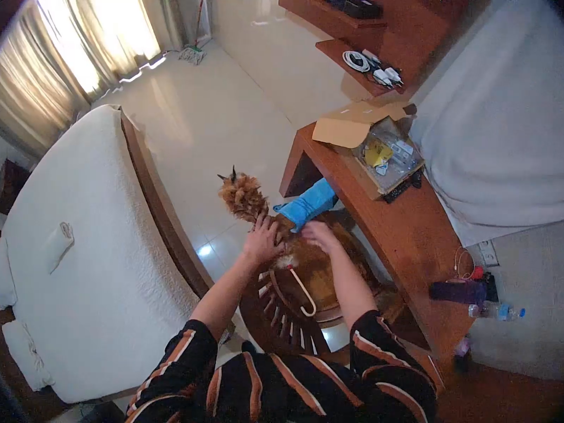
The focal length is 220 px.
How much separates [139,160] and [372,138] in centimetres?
140.5

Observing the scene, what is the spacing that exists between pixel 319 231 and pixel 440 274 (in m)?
0.546

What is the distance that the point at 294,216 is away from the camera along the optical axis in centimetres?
67.8

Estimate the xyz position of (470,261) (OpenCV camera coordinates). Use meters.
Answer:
(0.823, 0.221, 0.659)

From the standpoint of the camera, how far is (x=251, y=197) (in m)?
0.597

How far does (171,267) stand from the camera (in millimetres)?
912

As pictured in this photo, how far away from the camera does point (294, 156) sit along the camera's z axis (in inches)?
33.88

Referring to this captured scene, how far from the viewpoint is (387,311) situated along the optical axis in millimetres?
644

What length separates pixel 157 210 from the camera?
1.075 metres

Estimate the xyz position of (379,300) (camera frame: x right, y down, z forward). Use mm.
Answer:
(355, 326, 683)

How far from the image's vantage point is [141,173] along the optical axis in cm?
113.9

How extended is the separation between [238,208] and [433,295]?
2.522 ft

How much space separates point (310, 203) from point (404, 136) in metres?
0.439

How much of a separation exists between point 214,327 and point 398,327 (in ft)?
2.135

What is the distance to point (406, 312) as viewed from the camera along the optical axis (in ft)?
2.064

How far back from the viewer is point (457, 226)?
670 millimetres

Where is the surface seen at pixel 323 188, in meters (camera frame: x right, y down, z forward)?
(0.139, -0.077, 0.720)

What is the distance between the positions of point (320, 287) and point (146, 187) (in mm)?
1123
